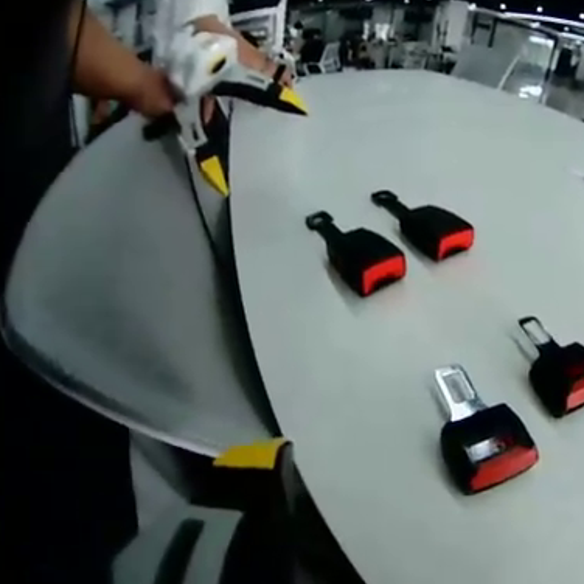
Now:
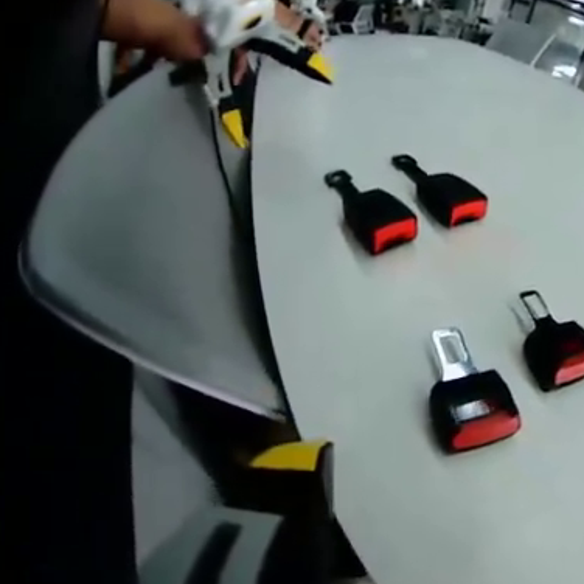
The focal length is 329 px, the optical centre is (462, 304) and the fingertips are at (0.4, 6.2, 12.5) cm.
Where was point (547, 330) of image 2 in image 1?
[551, 355]
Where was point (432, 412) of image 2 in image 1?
[445, 454]
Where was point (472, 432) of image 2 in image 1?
[490, 470]
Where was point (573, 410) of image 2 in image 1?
out of view
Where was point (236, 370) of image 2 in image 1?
[233, 429]
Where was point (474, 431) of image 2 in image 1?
[492, 469]
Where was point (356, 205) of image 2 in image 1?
[340, 246]
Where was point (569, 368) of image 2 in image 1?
[578, 392]
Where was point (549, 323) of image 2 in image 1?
[552, 348]
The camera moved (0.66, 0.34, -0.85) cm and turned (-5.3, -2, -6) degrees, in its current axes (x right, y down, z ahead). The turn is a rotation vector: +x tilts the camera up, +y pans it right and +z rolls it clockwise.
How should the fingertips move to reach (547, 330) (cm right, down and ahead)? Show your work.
In image 1: (551, 355)
Lens distortion: too large to triangulate
Depth by eye ≈ 25.1 cm
Right of the camera = (x − centre x) × depth / focal length = (547 − 462) × 25.1 / 329 = 6.5 cm
Down from the camera = (y − centre y) × depth / focal length = (330 − 304) × 25.1 / 329 = 2.0 cm
From the fingertips = (right, down, depth) − fingertips = (6.5, 2.0, 25.1) − (0.4, 6.2, 12.5) = (6.1, -4.2, 12.6) cm
Would the fingertips close on that exact spot? no
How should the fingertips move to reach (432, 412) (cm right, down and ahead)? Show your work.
In image 1: (445, 454)
Lens distortion: too large to triangulate
Depth by eye ≈ 20.8 cm
Right of the camera ≈ -2.0 cm
Down from the camera ≈ 7.1 cm
From the fingertips = (right, down, depth) − fingertips = (-2.0, 7.1, 20.8) − (0.4, 6.2, 12.5) = (-2.4, 0.9, 8.3) cm
Would the fingertips close on that exact spot? no
